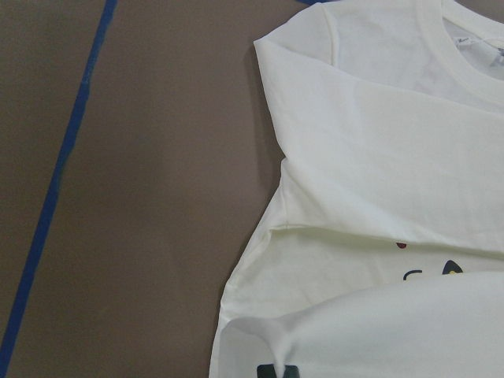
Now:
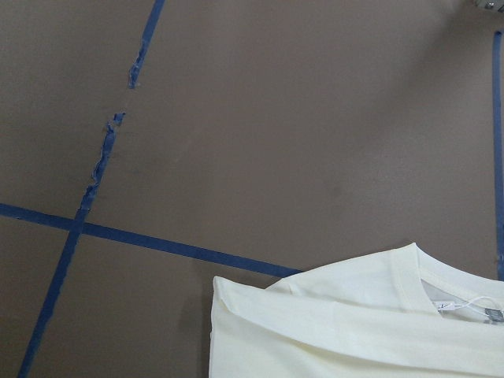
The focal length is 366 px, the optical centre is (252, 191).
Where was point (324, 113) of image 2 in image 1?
out of view
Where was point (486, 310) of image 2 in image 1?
[498, 49]
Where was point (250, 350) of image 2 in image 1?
[285, 61]
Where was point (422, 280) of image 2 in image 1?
[443, 18]
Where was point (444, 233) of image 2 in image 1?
out of view
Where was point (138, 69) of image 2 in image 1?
out of view
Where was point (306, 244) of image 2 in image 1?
out of view
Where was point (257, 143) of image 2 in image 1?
out of view
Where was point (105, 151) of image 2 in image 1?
out of view
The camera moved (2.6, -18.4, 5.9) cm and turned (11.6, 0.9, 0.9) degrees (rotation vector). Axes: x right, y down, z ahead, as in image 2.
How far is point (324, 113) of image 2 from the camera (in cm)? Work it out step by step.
Match in image 1: out of view, so can't triangulate
Estimated depth ≈ 38.5 cm
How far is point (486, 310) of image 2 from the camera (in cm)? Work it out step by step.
Match in image 1: (498, 49)
Lens distortion: small
Corrected for the turn = (498, 49) rotated by (-11.6, -0.9, -0.9) degrees = (475, 127)
Parallax in y = 127 - 310 = -183 px
Pixels from centre = 127 - 191 = -64 px
Depth = (focal length · move down - pixels from centre · move ahead) / parallax = (366 · (-18.4) - (-64) · 5.9) / (-183) = (-6734.4 - (-377.6)) / (-183) = -6356.8 / (-183) = 34.7 cm
